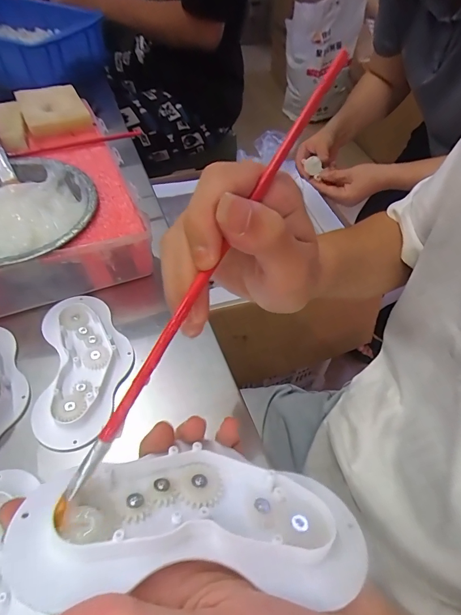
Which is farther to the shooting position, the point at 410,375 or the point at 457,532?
the point at 410,375

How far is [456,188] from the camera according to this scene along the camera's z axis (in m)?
0.28

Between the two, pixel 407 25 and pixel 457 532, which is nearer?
pixel 457 532

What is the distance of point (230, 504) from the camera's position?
0.18m

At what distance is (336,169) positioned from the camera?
0.66 meters

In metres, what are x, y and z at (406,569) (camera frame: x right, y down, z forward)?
(0.155, 0.231, 0.319)

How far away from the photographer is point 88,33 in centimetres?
62.7

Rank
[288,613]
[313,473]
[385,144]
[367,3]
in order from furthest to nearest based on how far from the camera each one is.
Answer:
1. [367,3]
2. [385,144]
3. [313,473]
4. [288,613]

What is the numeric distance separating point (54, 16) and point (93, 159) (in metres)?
0.47

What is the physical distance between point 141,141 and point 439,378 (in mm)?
840

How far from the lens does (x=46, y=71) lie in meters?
0.61

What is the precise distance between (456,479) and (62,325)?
366mm

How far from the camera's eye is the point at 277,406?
1.614 feet

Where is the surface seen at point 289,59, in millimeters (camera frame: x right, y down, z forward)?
(298, -1261, 1839)

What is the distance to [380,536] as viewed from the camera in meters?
0.34

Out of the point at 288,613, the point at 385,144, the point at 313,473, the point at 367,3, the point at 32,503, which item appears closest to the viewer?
the point at 288,613

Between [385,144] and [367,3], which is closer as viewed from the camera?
[385,144]

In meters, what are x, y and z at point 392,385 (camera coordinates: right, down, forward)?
(0.179, 0.086, 0.400)

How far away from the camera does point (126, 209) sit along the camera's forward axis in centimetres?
37.0

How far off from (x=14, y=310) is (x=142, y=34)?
814mm

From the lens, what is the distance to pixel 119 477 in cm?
17.8

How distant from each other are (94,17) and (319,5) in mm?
1487

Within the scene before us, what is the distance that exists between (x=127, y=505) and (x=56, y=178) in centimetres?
36.5
